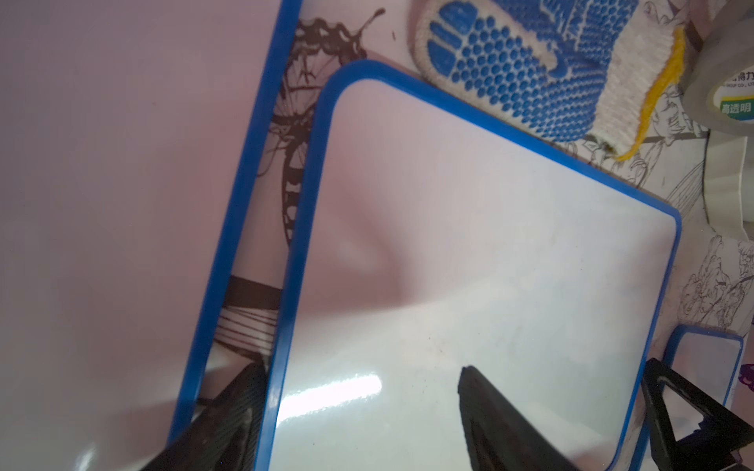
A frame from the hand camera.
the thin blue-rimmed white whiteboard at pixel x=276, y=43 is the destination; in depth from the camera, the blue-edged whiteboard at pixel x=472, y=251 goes closer
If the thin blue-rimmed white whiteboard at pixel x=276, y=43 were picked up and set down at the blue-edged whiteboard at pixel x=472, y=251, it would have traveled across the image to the right.
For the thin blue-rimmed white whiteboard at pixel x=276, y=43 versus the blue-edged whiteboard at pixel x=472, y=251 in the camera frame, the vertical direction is up.
